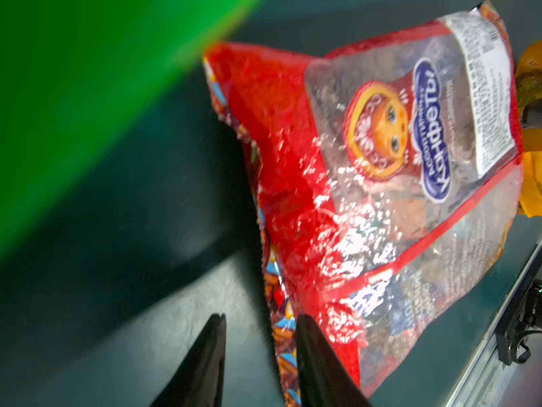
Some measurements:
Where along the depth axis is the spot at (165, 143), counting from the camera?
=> ~9.7 cm
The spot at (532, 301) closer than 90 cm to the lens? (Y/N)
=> Y
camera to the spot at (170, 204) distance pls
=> ~10.2 cm
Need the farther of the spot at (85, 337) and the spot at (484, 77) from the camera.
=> the spot at (484, 77)
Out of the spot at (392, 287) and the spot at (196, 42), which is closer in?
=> the spot at (196, 42)
